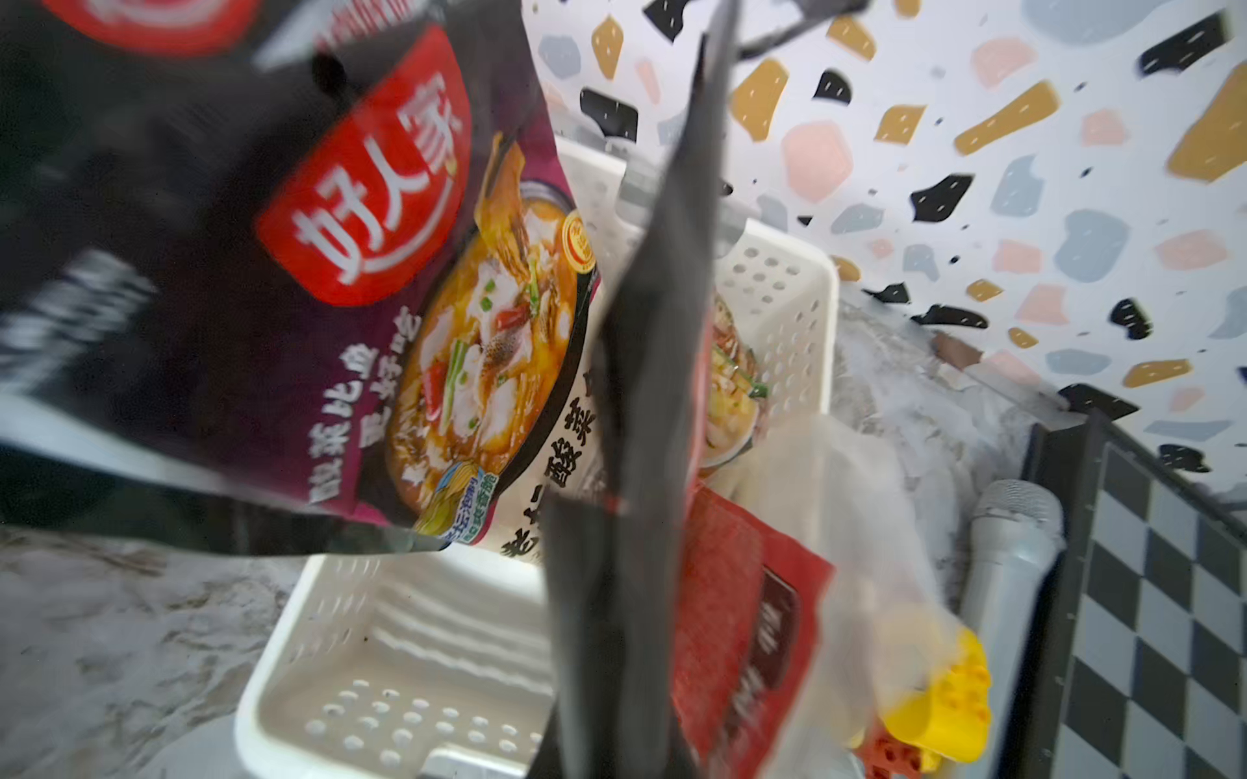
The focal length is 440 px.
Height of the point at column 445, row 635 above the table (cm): 0.0
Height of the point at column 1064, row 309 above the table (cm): 5.8
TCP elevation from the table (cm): 17.7
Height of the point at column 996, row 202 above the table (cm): 9.6
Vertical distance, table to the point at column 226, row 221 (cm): 19.9
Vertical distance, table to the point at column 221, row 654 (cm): 0.0
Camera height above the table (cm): 28.2
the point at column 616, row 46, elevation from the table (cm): 5.8
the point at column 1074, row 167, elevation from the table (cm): 13.3
